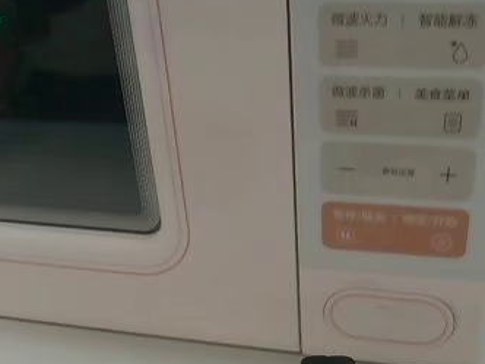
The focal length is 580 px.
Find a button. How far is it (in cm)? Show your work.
Pixel: (355, 168)
Edges: (322, 167), (474, 175)
Apparent size = √((474 − 322)² + (175 − 167)²) = 152 px
Real size ≈ 5.9 cm
Depth = focal length × real size / apparent size = 580 × 5.9 / 152 = 22.5 cm
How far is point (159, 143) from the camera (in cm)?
24.4
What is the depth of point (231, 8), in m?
0.210
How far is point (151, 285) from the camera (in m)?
0.281
